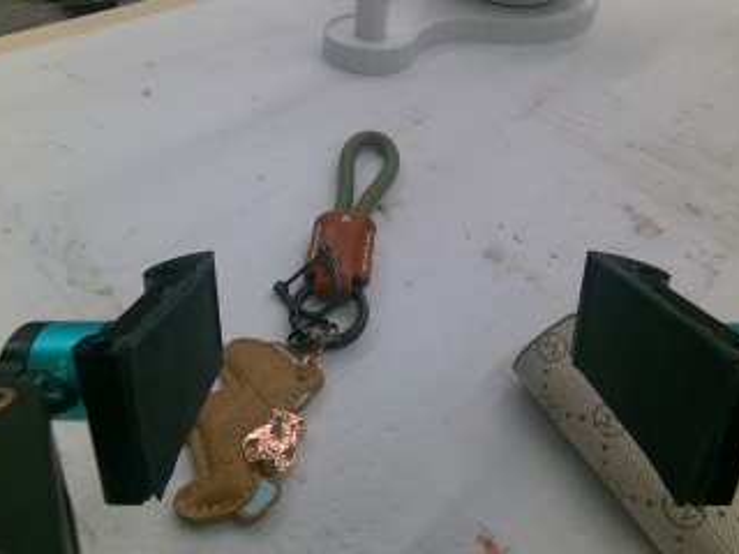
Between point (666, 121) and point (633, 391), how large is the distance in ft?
0.86

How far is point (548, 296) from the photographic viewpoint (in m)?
0.19

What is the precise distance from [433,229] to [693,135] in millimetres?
180

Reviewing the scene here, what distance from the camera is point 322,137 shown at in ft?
0.83

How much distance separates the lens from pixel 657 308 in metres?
0.08

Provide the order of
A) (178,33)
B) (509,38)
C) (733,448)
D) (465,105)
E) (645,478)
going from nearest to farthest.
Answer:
(733,448) < (645,478) < (465,105) < (178,33) < (509,38)

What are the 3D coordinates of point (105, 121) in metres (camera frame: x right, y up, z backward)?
(-0.134, 0.079, -0.249)

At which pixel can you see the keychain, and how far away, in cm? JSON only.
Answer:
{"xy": [308, 347], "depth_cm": 16.3}

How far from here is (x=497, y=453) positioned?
0.15 m

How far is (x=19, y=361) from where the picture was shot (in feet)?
0.24

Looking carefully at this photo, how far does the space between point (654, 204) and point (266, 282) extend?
18.2cm

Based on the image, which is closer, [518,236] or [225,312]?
[225,312]

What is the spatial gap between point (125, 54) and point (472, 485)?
0.30 m

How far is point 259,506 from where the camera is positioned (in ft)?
0.43

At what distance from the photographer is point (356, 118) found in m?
0.27

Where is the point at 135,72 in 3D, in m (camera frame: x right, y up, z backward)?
(-0.135, 0.118, -0.284)

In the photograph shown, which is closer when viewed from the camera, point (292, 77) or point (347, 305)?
point (347, 305)

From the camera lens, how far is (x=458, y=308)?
0.18 m
